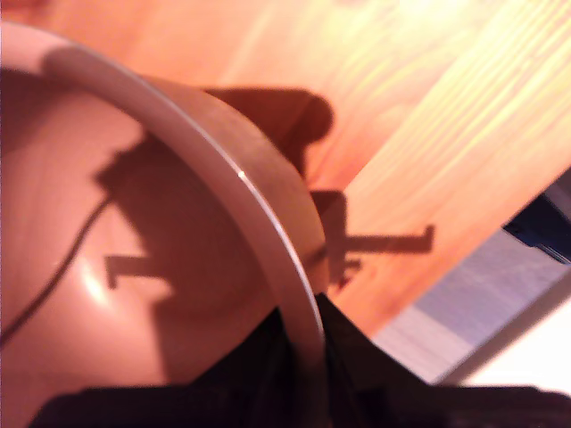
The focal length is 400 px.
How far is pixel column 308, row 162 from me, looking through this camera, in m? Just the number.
0.221

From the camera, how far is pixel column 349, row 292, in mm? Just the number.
256

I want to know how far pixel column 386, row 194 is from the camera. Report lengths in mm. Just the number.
225

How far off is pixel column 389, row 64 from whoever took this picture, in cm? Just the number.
19.4

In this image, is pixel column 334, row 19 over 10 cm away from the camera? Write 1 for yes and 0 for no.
1

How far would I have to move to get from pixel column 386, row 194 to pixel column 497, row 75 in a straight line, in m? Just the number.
0.078

